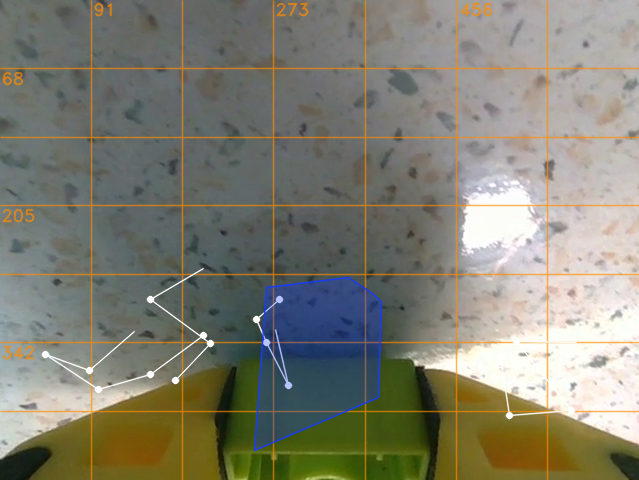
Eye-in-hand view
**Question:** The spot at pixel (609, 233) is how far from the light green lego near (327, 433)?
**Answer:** ~60 millimeters

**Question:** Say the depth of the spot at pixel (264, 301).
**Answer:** ~90 millimeters

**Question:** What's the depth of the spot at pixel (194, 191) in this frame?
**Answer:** ~79 millimeters

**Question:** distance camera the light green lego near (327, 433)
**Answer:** ~77 millimeters

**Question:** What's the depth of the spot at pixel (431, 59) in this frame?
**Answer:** ~71 millimeters

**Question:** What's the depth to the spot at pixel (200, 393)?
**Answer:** ~80 millimeters

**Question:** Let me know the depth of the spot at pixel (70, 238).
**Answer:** ~81 millimeters

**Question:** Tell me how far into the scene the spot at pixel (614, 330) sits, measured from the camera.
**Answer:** ~99 millimeters

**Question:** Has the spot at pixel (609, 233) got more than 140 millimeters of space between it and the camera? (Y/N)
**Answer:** N

